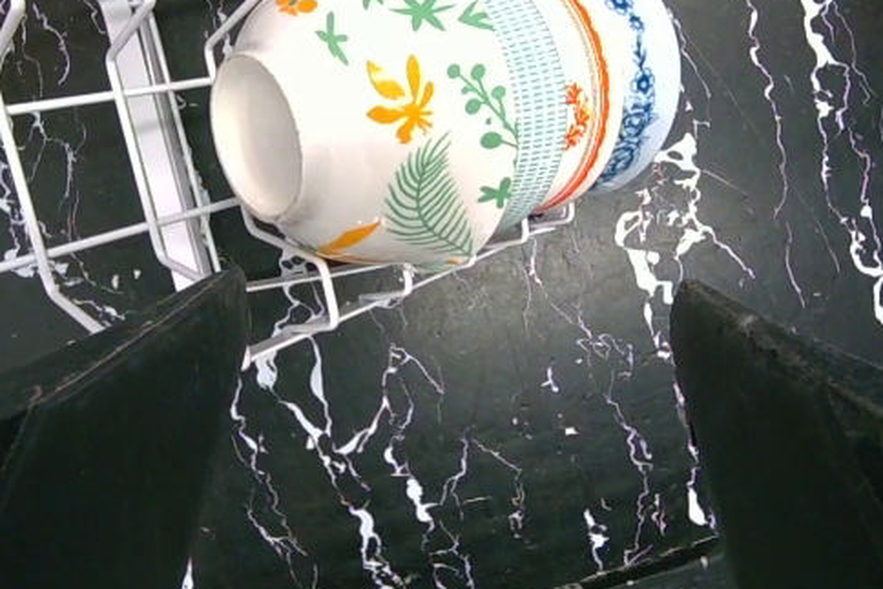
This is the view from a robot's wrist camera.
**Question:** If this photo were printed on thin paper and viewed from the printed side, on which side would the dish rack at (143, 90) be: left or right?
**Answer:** Left

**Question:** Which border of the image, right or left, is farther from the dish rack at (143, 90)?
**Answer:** Right

